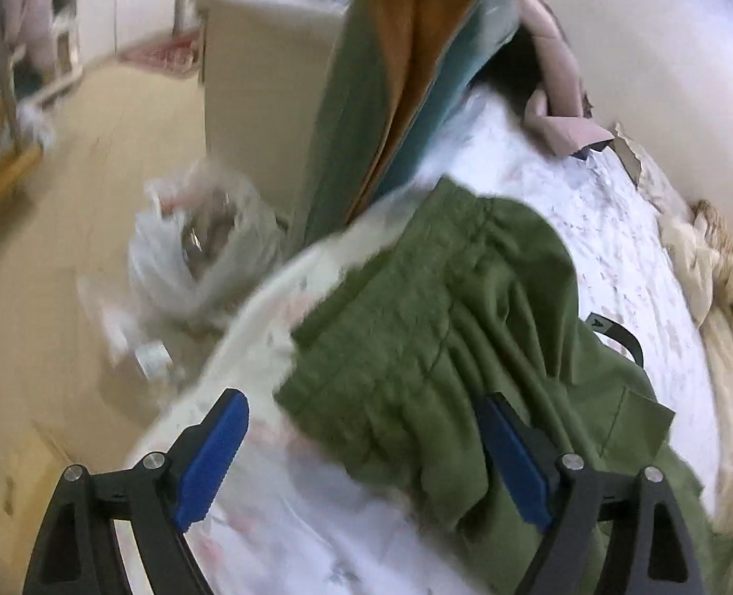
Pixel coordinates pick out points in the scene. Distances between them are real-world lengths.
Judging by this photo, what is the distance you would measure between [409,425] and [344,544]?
8.0 cm

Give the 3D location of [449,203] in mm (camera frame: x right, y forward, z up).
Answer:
(55, 203, 63)

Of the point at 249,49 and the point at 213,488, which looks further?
the point at 249,49

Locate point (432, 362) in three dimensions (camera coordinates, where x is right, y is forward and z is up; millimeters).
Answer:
(33, 156, -32)

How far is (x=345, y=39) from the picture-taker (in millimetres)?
150

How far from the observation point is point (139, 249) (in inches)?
18.39

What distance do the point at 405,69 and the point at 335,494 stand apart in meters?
0.229

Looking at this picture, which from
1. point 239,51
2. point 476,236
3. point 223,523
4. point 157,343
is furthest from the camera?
point 157,343

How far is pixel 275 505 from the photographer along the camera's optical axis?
0.134 meters

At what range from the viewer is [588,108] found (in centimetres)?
48.8

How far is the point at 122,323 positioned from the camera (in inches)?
18.32

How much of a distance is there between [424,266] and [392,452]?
3.99 inches

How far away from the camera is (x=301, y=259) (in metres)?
0.227

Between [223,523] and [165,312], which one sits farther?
[165,312]

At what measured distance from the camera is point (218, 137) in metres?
0.533

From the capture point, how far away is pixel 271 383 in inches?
6.55

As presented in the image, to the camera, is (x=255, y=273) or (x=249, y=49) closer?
(x=249, y=49)

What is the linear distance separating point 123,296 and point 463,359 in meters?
0.634

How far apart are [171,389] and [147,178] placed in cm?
65.2

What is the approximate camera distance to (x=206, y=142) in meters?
0.564

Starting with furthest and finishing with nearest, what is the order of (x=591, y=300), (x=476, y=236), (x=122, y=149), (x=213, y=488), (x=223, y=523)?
(x=122, y=149), (x=591, y=300), (x=476, y=236), (x=223, y=523), (x=213, y=488)

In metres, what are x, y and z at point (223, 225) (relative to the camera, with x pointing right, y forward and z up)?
(-0.263, 0.540, 0.135)

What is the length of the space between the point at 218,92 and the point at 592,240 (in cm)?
66.1
